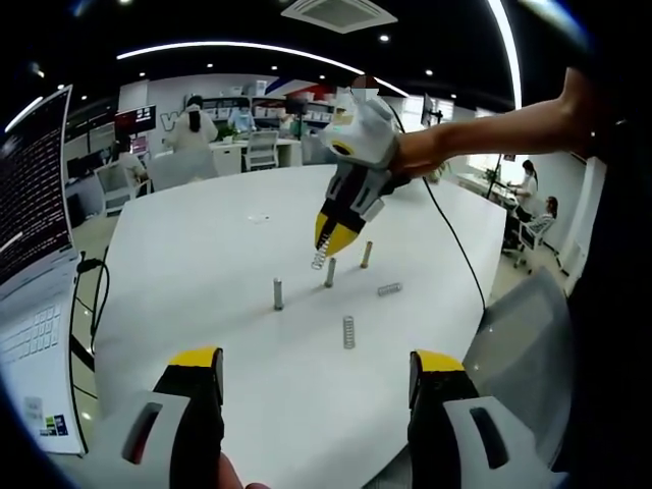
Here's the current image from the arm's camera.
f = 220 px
1. How far off is the spot at (164, 245) from whoever took this picture?
A: 44.0 cm
B: 26.0 cm
C: 74.7 cm
A
2. How far off is the pins located at (277, 293) from whoever took this picture?
A: 50.6 cm
B: 30.7 cm
C: 11.3 cm
D: 18.6 cm
B
3. How far off is the spot at (278, 111) from whoever took this picture?
A: 914.3 cm
B: 486.1 cm
B
4. How far off is the spot at (360, 149) from whoever took this picture?
A: 20.7 cm
B: 33.6 cm
A
5. How far off is the spot at (350, 435) from whoever took this picture?
A: 17.6 cm
B: 31.7 cm
A
6. How far off is the spot at (412, 295) from whoever took this picture?
A: 21.3 cm
B: 11.8 cm
C: 38.3 cm
D: 69.0 cm
C
7. For this image, determine the depth of the spot at (257, 95).
A: 207.3 cm
B: 98.6 cm
C: 916.3 cm
D: 435.9 cm
D
8. How far from the camera would you say the spot at (164, 168) is?
A: 91.3 cm
B: 54.7 cm
A
